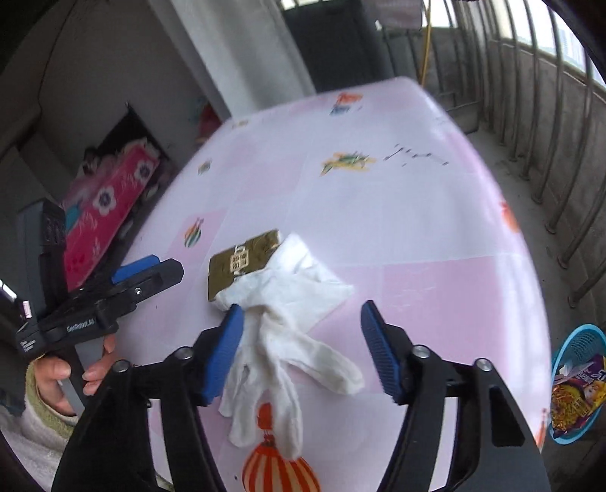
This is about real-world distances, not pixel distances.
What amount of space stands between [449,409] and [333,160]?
0.30 metres

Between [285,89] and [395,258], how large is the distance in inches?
36.05

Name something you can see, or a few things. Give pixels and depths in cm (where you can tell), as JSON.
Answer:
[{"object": "blue basket", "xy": [580, 382]}, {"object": "white glove", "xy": [288, 326], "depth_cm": 15.4}, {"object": "gold packet", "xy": [242, 261], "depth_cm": 19.4}]

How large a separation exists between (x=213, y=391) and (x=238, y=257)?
0.466 ft

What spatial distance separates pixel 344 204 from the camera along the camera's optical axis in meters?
0.23

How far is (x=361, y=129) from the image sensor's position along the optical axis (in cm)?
32.3

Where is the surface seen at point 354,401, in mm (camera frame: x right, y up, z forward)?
(35, -99, 125)

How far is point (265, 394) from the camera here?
0.15 meters

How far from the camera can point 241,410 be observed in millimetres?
144

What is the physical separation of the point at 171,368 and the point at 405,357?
8.3cm

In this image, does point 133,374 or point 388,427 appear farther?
point 388,427

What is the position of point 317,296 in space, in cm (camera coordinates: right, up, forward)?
(1.2, -3.4, 16.4)

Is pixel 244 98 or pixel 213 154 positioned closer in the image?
pixel 213 154

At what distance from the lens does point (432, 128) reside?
0.866 ft

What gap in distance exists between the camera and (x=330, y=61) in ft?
2.41

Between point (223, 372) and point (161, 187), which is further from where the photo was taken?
point (161, 187)

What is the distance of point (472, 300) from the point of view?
0.13m

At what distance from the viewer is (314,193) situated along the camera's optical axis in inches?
10.39
